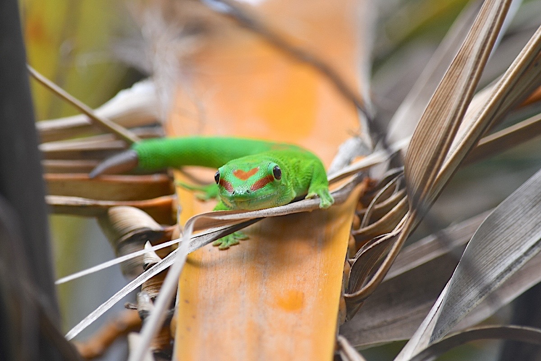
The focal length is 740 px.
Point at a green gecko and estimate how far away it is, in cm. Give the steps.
Location: (234, 173)
Endpoints: (100, 164), (327, 184)
Size in the image = sqrt((327 - 100)^2 + (184 - 164)^2) = 228 px
Real size ≈ 8.0 cm
Depth = focal length * real size / size in the image = 740 * 8.0 / 228 = 26.0 cm
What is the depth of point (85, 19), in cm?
34.0
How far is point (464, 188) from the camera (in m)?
0.29
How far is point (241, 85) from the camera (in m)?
0.32
